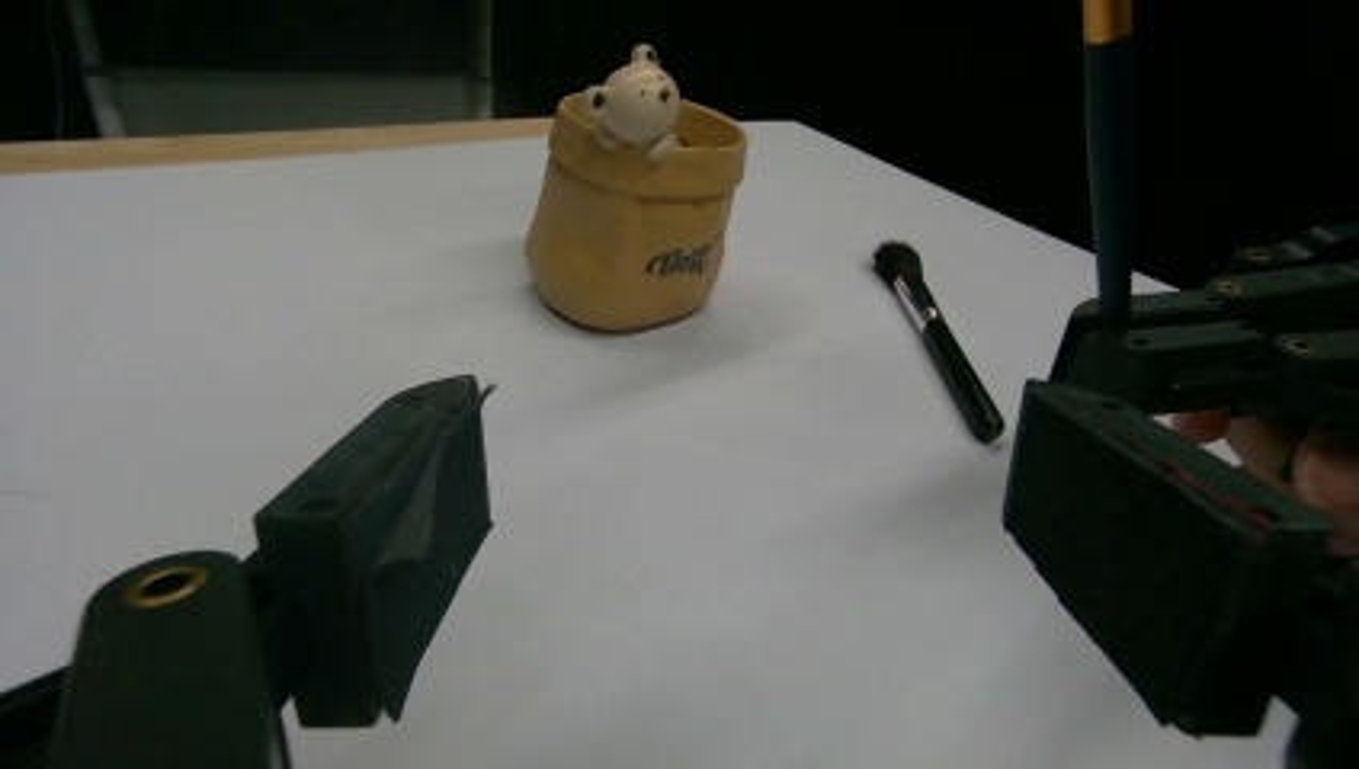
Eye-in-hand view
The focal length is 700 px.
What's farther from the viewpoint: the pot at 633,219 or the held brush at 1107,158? The pot lies farther out.
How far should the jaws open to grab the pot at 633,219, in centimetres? Somewhere near 7.2 centimetres.
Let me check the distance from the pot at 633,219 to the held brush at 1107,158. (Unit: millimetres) I'd say 158 millimetres.
